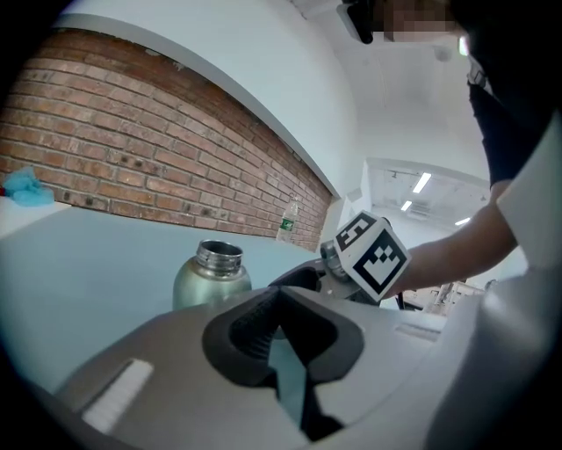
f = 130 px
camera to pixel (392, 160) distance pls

Its depth is about 133 cm.

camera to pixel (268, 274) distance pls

Its depth is about 37 cm.

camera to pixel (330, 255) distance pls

Its depth is about 17 cm.

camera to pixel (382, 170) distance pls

Its depth is about 284 cm.

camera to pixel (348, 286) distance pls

Its depth is about 12 cm.

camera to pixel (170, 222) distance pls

Its depth is about 47 cm.

